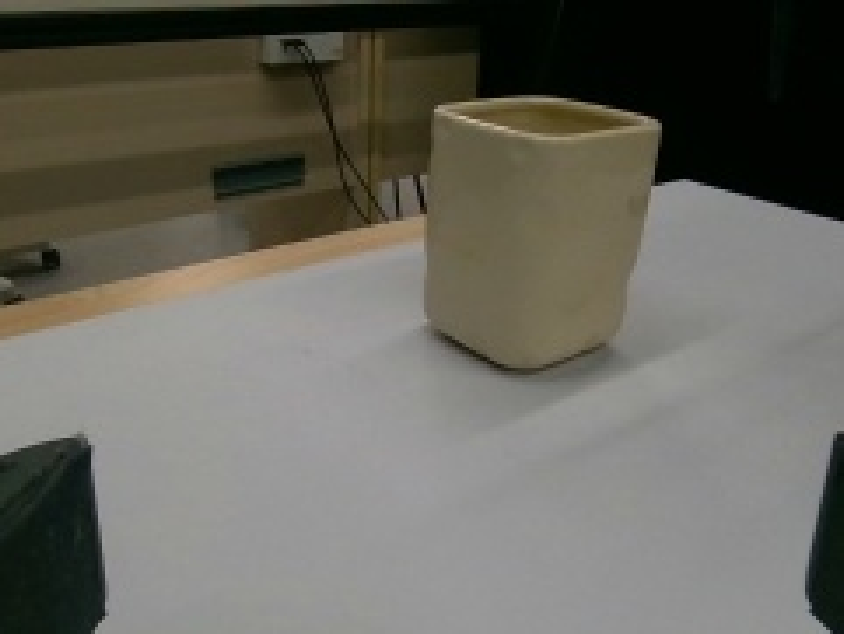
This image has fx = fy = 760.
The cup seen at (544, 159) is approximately 9.6 cm in width.
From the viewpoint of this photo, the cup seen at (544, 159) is 29.9 cm away.
